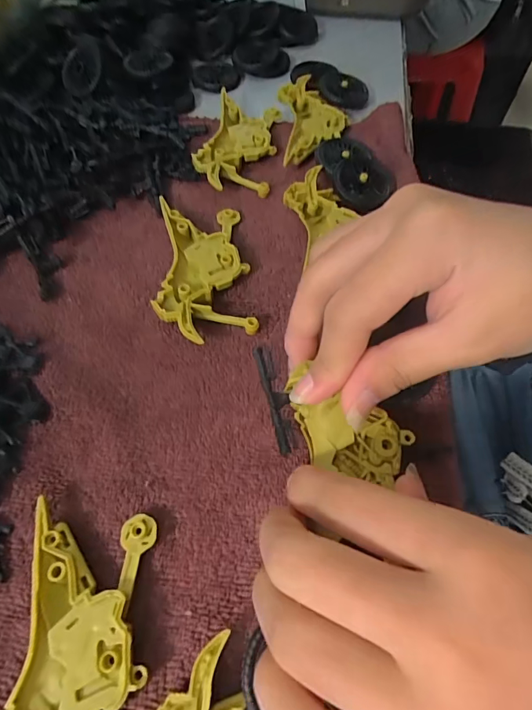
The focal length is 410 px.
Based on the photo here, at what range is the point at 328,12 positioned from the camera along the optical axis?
1.289 ft

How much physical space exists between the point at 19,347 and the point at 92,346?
33 mm

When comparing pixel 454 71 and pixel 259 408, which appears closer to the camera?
pixel 259 408

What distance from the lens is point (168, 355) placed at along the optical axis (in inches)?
8.28

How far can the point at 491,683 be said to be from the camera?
85 mm

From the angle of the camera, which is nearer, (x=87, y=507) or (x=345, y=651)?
(x=345, y=651)

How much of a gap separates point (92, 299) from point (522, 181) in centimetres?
113.2

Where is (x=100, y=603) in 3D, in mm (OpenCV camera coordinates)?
(-59, 89, 149)

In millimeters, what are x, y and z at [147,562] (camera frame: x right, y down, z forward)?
(-46, 81, 163)

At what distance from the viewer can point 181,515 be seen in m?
0.173

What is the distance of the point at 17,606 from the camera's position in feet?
0.514

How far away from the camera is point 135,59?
320mm

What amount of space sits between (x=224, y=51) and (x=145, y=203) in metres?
0.189

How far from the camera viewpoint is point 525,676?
0.278 ft

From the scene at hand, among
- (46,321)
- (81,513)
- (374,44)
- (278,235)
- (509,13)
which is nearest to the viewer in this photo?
(81,513)

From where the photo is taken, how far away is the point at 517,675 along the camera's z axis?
85mm

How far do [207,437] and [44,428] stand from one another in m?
0.076

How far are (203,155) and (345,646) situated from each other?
27.3cm

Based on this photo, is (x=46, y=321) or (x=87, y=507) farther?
(x=46, y=321)

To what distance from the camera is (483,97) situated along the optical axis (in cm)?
142.1

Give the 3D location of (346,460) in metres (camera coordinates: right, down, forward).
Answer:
(0.032, 0.042, 0.167)

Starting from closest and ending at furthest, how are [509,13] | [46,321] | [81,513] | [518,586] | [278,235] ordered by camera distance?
[518,586] → [81,513] → [46,321] → [278,235] → [509,13]

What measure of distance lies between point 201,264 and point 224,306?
2.8 cm
